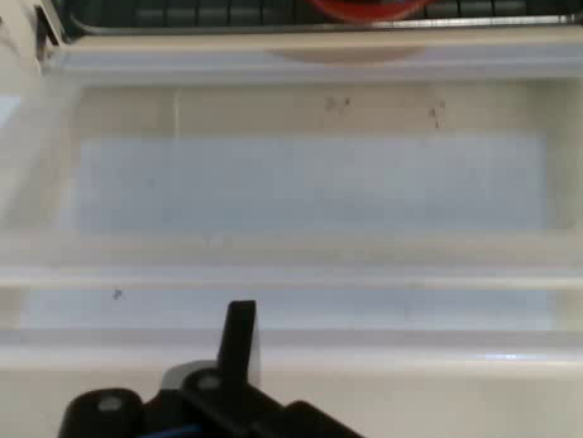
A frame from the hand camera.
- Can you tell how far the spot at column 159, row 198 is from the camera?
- 53.2cm
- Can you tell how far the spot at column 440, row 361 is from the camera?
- 34.0cm
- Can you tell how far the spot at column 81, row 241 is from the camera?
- 35.8cm
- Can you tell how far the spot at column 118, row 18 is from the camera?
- 55.5cm
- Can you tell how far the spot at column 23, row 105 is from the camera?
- 49.7cm
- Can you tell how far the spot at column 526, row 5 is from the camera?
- 54.1cm
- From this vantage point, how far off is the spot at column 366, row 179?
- 52.8cm
